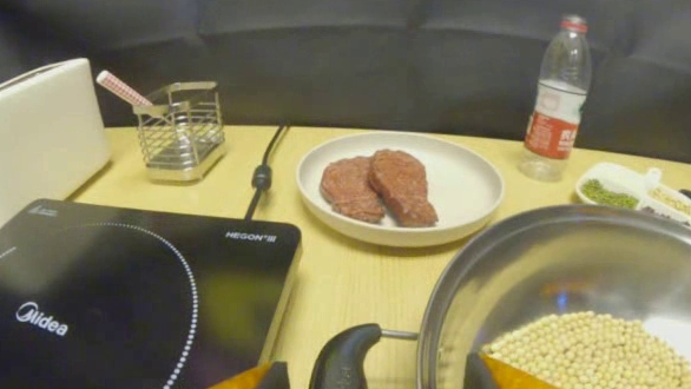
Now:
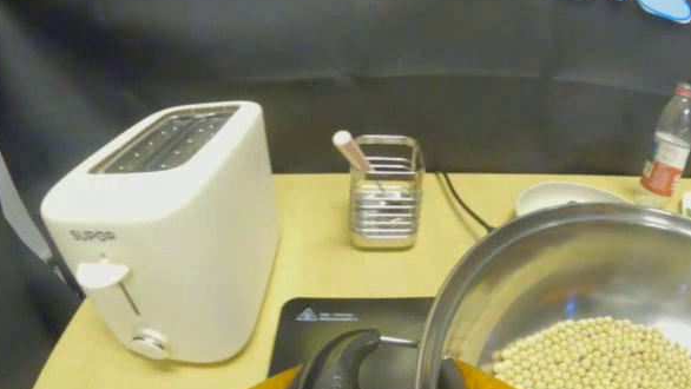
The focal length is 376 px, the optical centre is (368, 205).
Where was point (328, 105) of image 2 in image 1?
[181, 64]
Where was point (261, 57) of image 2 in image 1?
[125, 25]
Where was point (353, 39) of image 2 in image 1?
[202, 3]
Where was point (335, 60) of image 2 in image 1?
[188, 23]
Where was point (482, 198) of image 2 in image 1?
[308, 150]
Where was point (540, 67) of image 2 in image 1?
[398, 15]
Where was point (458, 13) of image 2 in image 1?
out of view
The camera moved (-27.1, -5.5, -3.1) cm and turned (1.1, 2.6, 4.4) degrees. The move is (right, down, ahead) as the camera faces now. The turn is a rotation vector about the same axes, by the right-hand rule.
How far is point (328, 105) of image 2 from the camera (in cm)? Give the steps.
Match in image 1: (181, 64)
Lens distortion: too large to triangulate
Depth by eye ≈ 52.0 cm
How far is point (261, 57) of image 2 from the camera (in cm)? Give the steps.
Match in image 1: (125, 25)
Lens distortion: too large to triangulate
Depth by eye ≈ 47.1 cm
